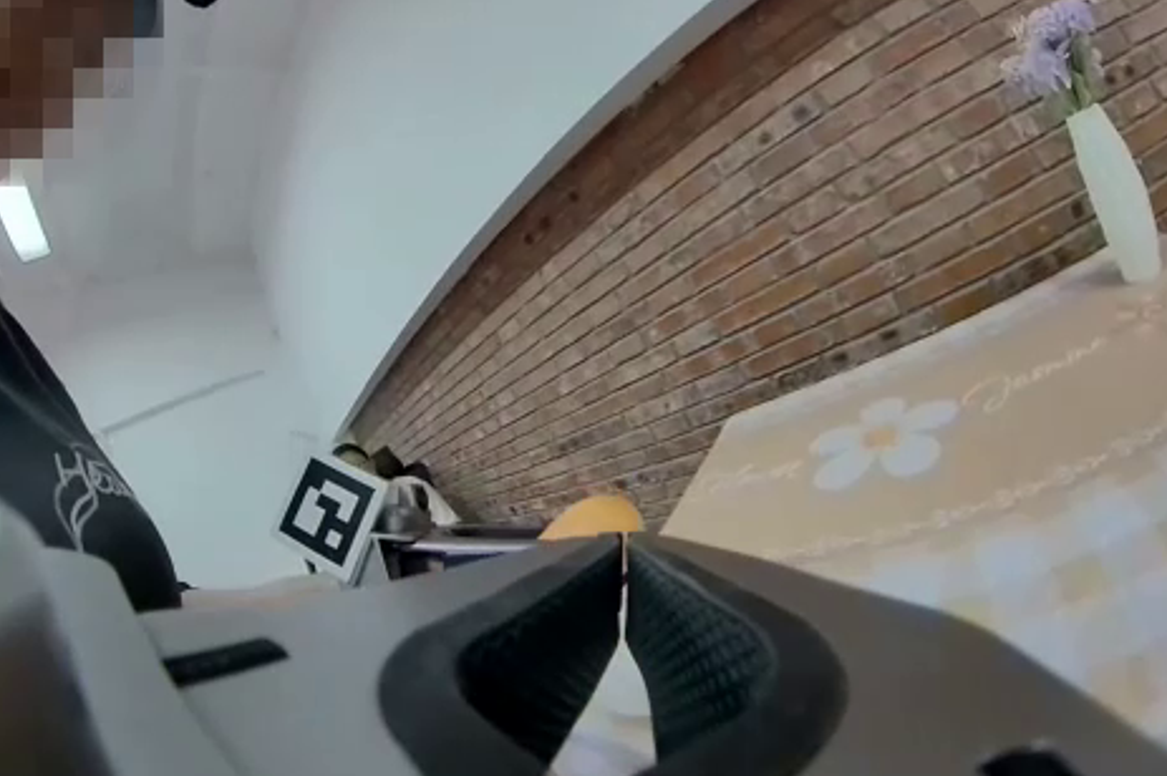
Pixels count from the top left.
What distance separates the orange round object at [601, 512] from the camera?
260 mm.
